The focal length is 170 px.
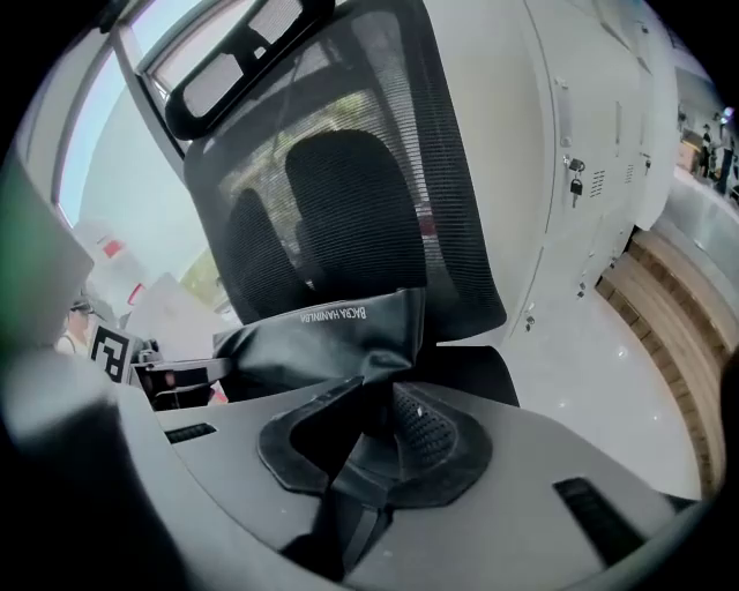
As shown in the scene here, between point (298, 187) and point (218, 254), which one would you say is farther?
point (218, 254)

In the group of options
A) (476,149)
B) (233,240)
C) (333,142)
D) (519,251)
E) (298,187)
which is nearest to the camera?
(333,142)

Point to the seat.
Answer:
[473, 371]

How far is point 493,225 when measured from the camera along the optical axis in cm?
37.1

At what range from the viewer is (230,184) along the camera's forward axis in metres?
0.204

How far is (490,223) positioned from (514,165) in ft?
0.557

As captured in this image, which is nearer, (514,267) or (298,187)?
(298,187)

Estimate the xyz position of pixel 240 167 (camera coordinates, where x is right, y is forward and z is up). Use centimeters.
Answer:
(-20.0, 18.9, 18.9)

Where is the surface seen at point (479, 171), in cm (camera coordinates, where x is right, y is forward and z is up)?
(24.6, 31.9, 28.5)

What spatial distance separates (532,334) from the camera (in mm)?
470

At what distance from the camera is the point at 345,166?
159 mm

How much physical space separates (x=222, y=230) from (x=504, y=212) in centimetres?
57.6

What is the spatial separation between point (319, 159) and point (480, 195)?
0.396 meters

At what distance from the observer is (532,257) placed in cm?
33.5

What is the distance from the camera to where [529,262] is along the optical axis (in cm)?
34.9

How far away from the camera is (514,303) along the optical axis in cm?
44.8

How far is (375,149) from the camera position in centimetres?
14.5

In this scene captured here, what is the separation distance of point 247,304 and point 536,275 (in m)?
0.669
